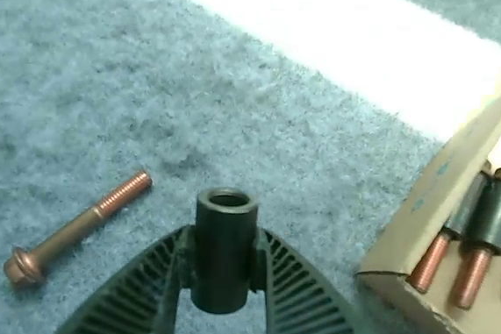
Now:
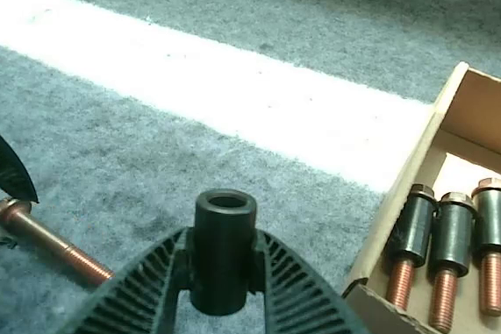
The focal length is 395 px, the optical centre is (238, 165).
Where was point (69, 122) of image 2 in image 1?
[93, 25]
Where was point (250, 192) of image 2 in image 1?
[288, 135]
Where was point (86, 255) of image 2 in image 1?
[114, 185]
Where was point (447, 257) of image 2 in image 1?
[487, 238]
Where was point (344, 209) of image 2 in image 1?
[387, 167]
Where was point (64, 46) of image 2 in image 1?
out of view
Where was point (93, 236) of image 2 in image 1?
[120, 165]
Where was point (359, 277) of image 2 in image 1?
[401, 270]
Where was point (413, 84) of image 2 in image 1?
[497, 21]
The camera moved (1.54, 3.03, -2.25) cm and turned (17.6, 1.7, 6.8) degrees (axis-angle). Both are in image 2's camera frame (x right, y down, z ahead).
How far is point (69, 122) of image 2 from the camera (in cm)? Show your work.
In image 1: (93, 25)
Lens distortion: small
With the camera's turn undone = (93, 25) rotated by (-17.6, -1.7, -6.8) degrees = (79, 168)
Shift in y = 168 - 122 = 46 px
Pixels from centre = 168 - 165 = 3 px
Depth = (focal length × move down - pixels from centre × move ahead) / shift = (395 × 3.03 - 3 × (-2.25)) / 46 = (1196.85 - (-6.75)) / 46 = 1203.6 / 46 = 26.2 cm
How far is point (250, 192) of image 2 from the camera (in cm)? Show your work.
In image 1: (288, 135)
Lens distortion: small
With the camera's turn undone = (288, 135) rotated by (-17.6, -1.7, -6.8) degrees = (280, 252)
Shift in y = 252 - 192 = 60 px
Pixels from centre = 252 - 165 = 87 px
Depth = (focal length × move down - pixels from centre × move ahead) / shift = (395 × 3.03 - 87 × (-2.25)) / 60 = (1196.85 - (-195.75)) / 60 = 1392.6 / 60 = 23.2 cm
